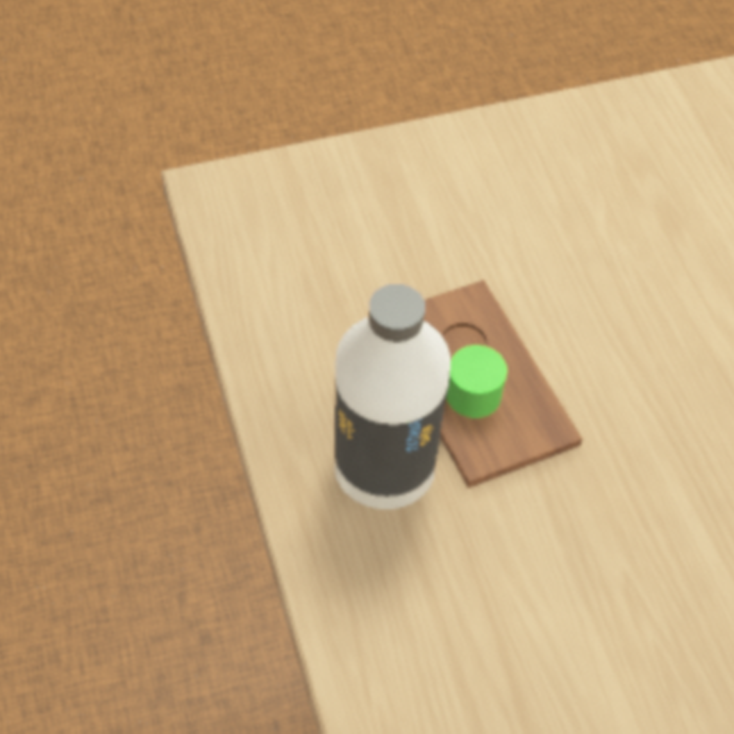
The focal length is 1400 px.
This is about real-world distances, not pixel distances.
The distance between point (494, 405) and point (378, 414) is 5 inches.
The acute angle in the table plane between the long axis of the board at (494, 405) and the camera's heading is 26 degrees.
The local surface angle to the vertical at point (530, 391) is 90 degrees.
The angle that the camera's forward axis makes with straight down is 35 degrees.
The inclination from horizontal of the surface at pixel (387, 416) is 89 degrees.
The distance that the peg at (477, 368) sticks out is 1 inch.
